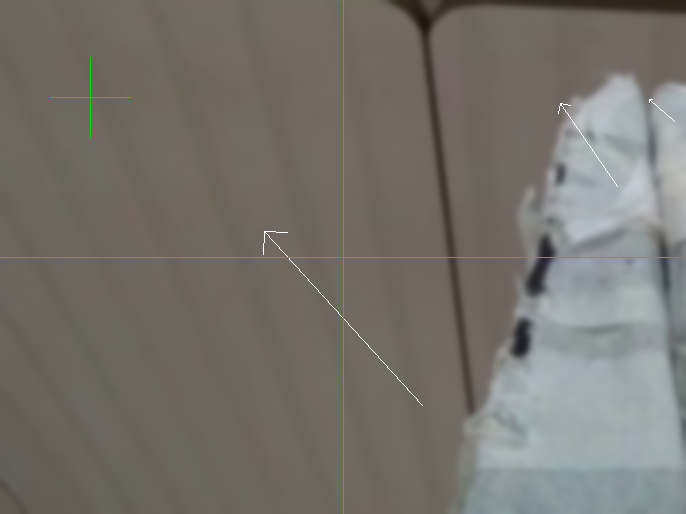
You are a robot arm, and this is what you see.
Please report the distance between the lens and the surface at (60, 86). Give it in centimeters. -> 54.1
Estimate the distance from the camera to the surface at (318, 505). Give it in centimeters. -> 85.0
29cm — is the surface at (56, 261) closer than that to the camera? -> nope
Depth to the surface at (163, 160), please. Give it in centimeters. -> 56.7
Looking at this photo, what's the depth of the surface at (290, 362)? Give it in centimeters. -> 69.5
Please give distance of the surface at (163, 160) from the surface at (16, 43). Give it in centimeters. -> 9.1
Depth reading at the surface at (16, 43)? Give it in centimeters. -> 52.6
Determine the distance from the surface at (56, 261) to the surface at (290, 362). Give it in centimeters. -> 15.7
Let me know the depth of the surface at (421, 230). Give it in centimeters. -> 56.1
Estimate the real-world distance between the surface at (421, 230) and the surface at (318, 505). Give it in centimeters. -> 36.5
